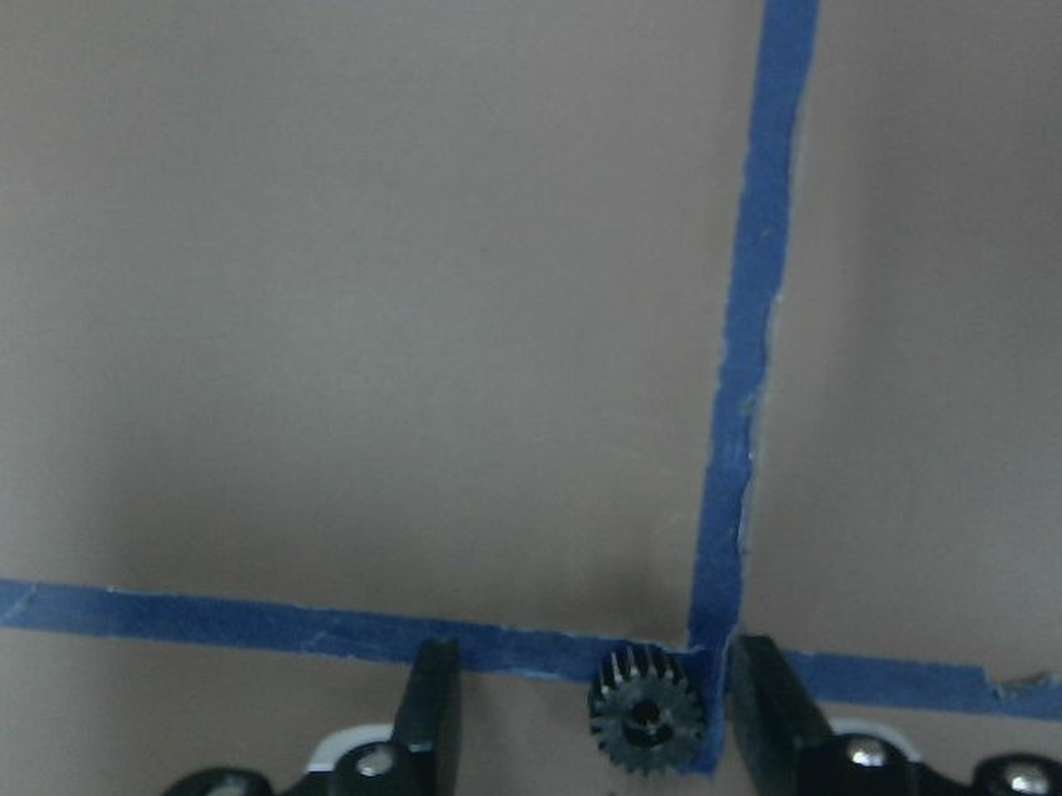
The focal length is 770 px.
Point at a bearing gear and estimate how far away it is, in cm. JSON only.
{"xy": [647, 708], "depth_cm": 14.6}
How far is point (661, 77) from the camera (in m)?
0.143
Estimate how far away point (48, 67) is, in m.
0.145
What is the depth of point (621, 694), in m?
0.146
